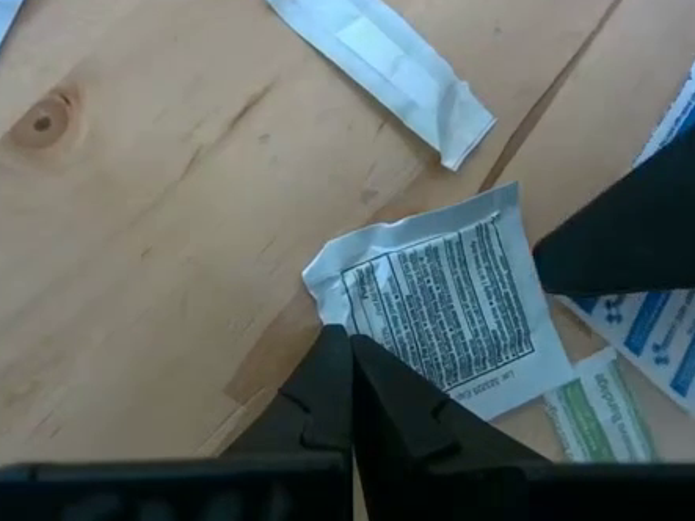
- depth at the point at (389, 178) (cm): 9.5
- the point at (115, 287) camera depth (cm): 7.8
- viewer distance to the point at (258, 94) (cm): 8.8
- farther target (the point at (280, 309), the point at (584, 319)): point at (584, 319)
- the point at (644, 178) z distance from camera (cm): 10.7
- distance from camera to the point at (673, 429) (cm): 11.2
